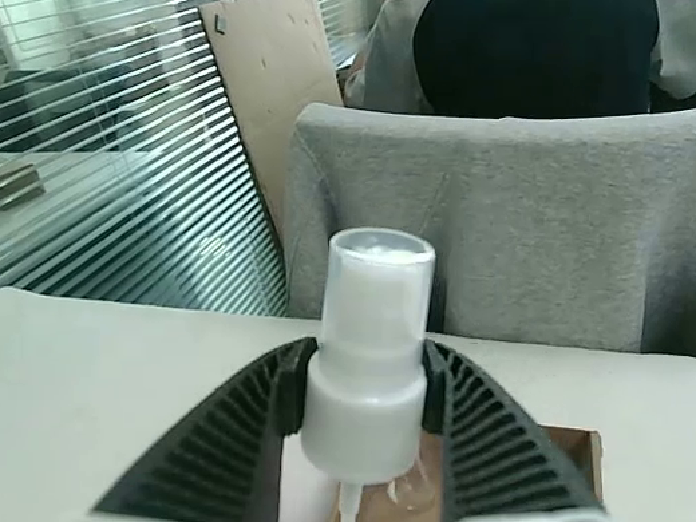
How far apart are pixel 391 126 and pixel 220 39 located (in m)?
0.784

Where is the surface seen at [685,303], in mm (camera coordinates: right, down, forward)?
(326, 41, 567)

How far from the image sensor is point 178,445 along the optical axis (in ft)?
0.315

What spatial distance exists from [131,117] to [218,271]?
15.28 inches

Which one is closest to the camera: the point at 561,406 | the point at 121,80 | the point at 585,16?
the point at 561,406

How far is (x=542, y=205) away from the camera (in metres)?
0.532

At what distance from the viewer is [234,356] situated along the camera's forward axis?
62.3 cm

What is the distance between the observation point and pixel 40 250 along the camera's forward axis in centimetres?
101.2

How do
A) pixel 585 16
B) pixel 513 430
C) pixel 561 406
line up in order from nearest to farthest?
pixel 513 430 → pixel 561 406 → pixel 585 16

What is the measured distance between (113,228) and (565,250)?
870 millimetres

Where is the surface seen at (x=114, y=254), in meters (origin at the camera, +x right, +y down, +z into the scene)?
(-0.428, -0.011, 1.140)

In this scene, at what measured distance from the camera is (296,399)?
0.388 feet

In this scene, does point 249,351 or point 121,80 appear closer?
point 249,351

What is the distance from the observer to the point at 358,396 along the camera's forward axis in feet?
0.386

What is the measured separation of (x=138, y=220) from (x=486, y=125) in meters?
0.853

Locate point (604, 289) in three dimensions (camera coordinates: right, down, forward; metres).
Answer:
(0.241, 0.027, 0.556)

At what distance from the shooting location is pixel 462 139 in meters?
0.524

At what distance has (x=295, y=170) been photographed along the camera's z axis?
603 millimetres

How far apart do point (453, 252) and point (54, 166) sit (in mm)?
758

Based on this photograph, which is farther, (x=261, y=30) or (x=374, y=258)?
(x=261, y=30)

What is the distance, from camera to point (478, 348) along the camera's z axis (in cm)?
59.6

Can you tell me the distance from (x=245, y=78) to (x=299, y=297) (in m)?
0.754

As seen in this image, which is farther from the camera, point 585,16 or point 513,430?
point 585,16
